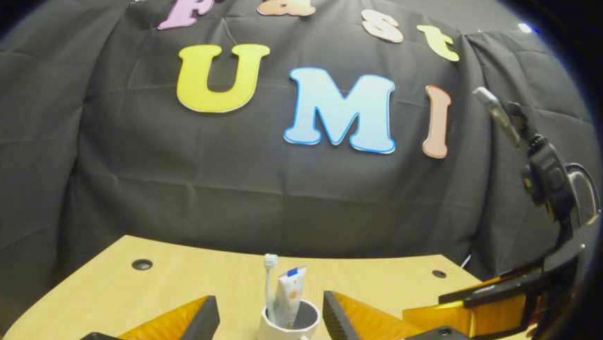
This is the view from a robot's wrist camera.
Find the distance between the surface at (117,124) and the camera. I need it in cm. 64.6
Work out how far the surface at (219,54) is from the surface at (304,194). I need it in cm. 72.5
Depth to the surface at (219,54), please. I need it in cm. 75.6
Please compare the surface at (197,222) and the surface at (146,331) and say which is nearer to the camera. surface at (146,331)
Tell me how far it is between the surface at (232,74) and the surface at (146,331). I need it in cm. 89.1
Could you work out the distance between the surface at (197,222) and the surface at (117,124), in cm? 56.7
50 centimeters: is the surface at (150,52) farther than that from the camera? Yes
distance camera the surface at (304,194)
I need it in cm. 78.1
